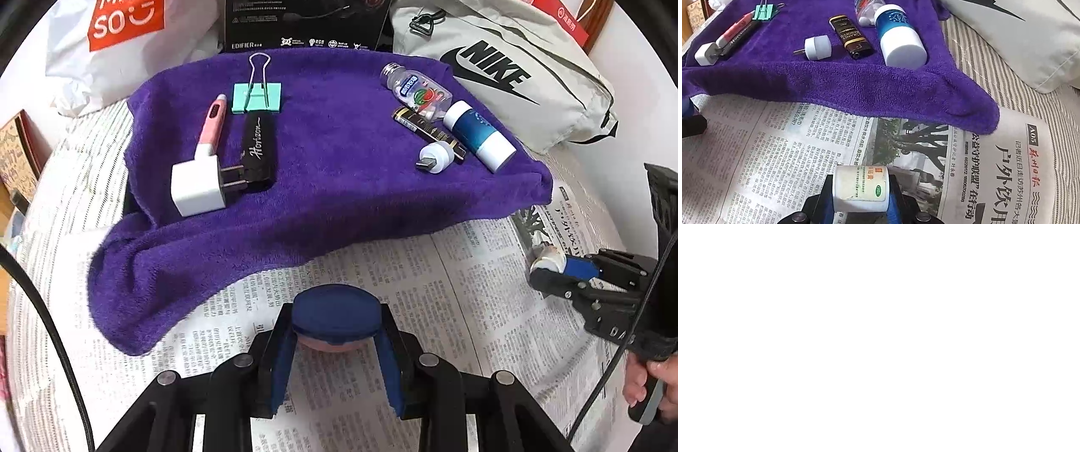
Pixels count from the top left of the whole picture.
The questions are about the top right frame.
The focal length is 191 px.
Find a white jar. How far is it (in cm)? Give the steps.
Pixel: (860, 188)
Edges: (832, 189), (889, 189)
Apparent size = 889 - 832 = 57 px
Actual size ≈ 3.2 cm
Depth = focal length * actual size / apparent size = 191 * 3.2 / 57 = 10.7 cm
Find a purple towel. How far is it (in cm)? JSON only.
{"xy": [826, 82], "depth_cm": 13.6}
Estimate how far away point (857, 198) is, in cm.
10.0
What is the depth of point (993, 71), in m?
0.175
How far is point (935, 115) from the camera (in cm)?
13.9
